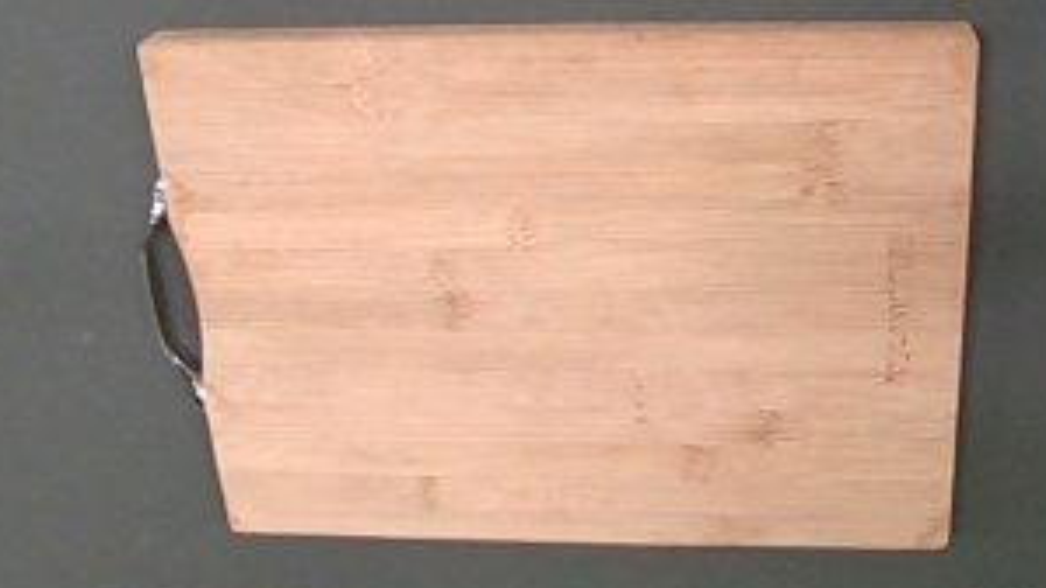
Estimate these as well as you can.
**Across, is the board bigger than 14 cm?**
Yes.

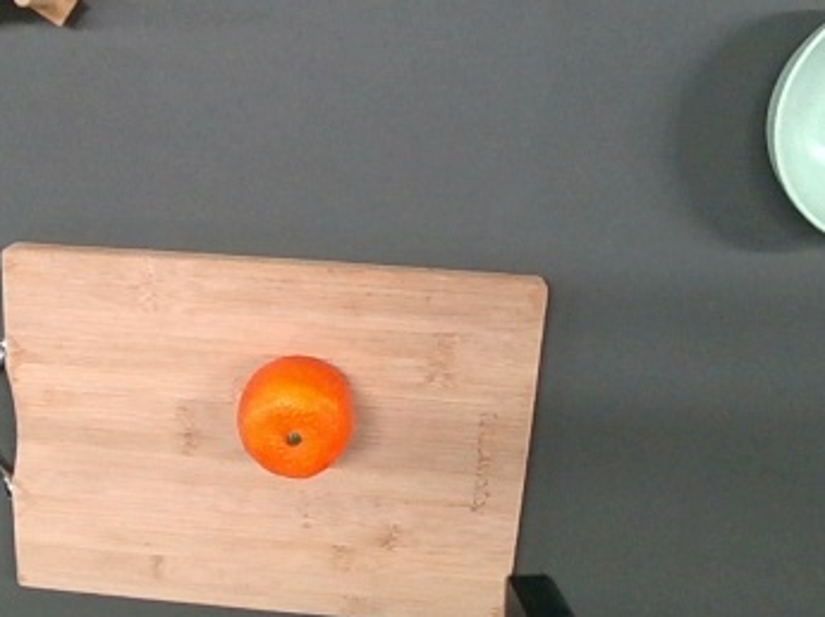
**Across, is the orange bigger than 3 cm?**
Yes.

